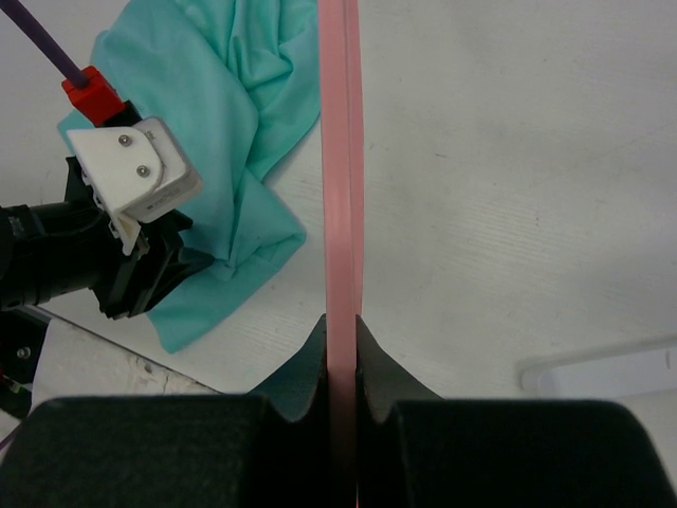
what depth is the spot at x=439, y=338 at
Somewhere near 35.5 centimetres.
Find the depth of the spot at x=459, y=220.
35.8 centimetres or so.
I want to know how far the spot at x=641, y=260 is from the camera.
It's roughly 31.7 centimetres from the lens.
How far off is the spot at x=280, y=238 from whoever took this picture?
About 38.4 centimetres from the camera.
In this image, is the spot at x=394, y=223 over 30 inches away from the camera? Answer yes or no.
no
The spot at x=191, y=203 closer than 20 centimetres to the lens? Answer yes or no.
no
